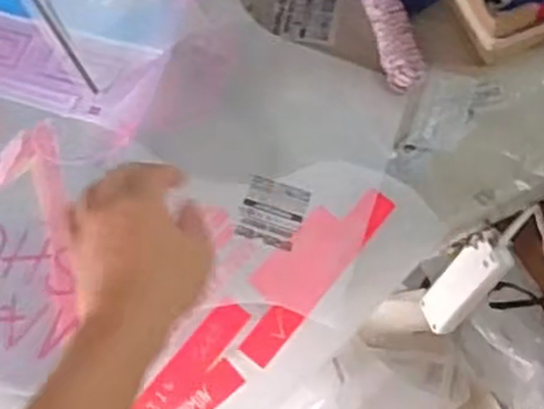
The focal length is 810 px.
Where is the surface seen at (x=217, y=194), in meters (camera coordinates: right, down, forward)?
(-0.043, -0.008, 0.654)

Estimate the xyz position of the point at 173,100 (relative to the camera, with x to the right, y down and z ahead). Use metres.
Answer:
(-0.082, -0.087, 0.692)

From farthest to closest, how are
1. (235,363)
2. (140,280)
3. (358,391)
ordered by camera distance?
1. (358,391)
2. (235,363)
3. (140,280)

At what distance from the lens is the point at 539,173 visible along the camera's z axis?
635 mm

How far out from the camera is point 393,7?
0.674m

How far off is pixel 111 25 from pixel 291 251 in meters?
0.260

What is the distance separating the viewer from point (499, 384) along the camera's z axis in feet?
2.777

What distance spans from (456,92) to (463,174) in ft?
0.246

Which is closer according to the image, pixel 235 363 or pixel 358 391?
pixel 235 363

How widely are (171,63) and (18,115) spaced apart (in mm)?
133

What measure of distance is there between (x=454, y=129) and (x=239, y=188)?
18.2cm

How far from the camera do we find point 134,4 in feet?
2.360

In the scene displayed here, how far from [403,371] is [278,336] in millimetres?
363

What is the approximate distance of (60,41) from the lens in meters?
0.725

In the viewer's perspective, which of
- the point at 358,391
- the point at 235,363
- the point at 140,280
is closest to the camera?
the point at 140,280

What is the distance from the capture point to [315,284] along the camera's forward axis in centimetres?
63.0

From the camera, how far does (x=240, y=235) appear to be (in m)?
0.641

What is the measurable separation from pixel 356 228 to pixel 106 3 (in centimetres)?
30.1

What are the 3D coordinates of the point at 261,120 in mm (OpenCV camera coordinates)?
(-9, -71, 683)

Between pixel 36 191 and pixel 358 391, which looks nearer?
pixel 36 191

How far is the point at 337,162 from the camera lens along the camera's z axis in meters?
0.660

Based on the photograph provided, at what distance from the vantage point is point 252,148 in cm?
67.6

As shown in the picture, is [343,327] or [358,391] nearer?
[343,327]
